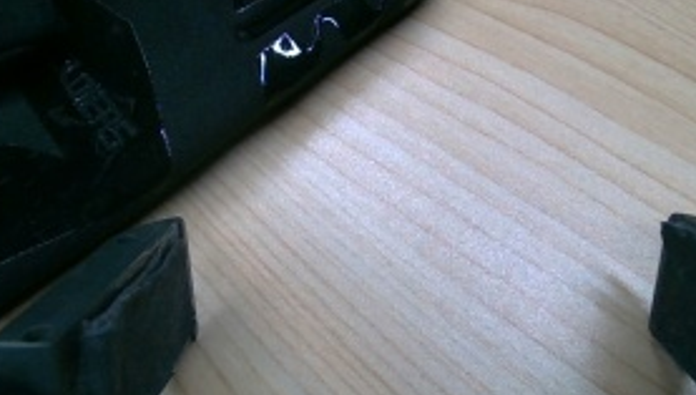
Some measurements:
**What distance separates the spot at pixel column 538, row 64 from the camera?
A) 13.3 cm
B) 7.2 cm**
A)

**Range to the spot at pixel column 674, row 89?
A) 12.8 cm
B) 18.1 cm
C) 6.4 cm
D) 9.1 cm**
A)

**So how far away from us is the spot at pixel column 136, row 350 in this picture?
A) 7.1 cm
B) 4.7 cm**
A)

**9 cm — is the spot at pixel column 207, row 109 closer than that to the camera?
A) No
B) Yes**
A)

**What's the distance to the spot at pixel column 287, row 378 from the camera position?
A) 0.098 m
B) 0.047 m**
A)

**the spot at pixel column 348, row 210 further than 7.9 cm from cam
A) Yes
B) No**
A)

